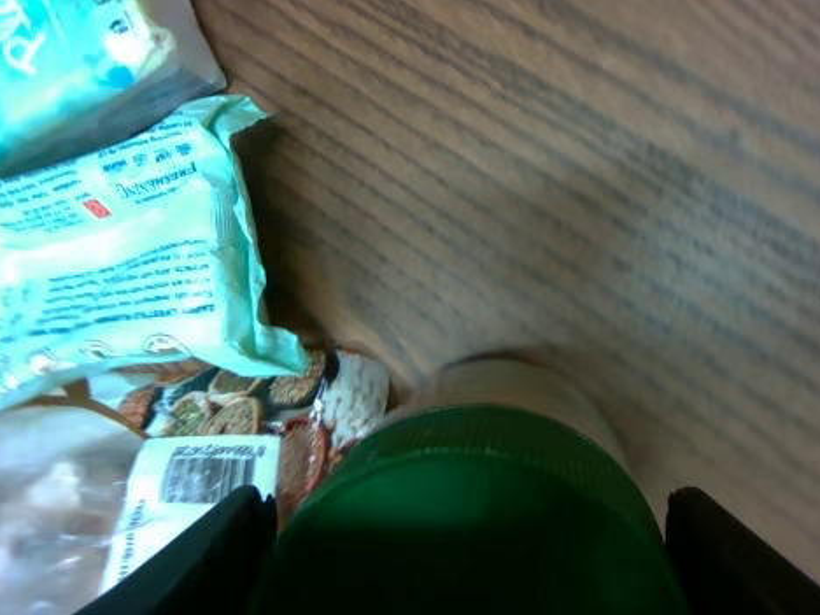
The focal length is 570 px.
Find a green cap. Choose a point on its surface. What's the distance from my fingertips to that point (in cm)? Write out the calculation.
Where the fingertips would meet: pixel (484, 520), depth: about 9.5 cm
Green cap: pixel (477, 524), depth: about 8.0 cm
Forward = object depth - fingertip depth = 8.0 - 9.5 = -1.5 cm
Right of the fingertips: about -0.1 cm
Down from the fingertips: about -0.5 cm
Straight-line distance = sqrt(forward^2 + right^2 + down^2) = sqrt((-1.5)^2 + (-0.1)^2 + (-0.5)^2) = 1.6 cm
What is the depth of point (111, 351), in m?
0.14
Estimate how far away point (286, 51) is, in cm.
16.6
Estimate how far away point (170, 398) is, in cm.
16.0
